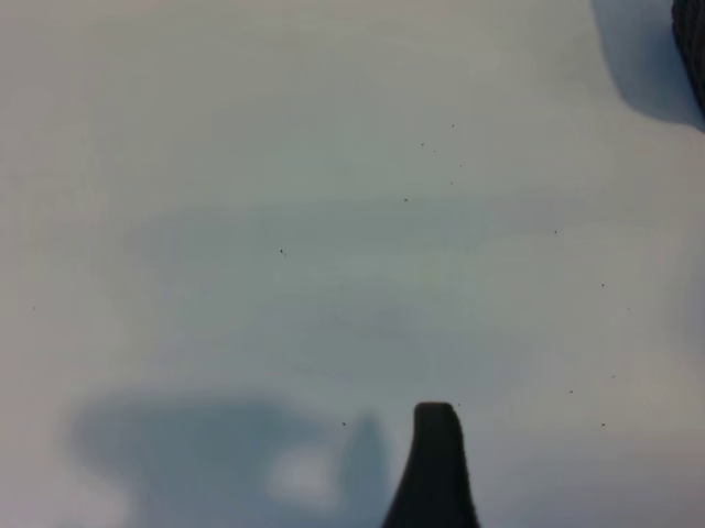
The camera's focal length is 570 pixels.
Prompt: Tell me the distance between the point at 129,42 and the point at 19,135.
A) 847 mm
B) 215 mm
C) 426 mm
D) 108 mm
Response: D

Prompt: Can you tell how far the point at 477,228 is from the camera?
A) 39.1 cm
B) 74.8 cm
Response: A

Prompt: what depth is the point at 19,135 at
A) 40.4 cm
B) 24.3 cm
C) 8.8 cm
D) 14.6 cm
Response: A

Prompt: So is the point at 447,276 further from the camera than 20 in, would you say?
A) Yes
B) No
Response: B

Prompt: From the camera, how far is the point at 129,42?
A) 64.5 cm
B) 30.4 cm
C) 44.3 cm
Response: C

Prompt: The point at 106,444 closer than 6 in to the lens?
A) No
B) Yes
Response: A

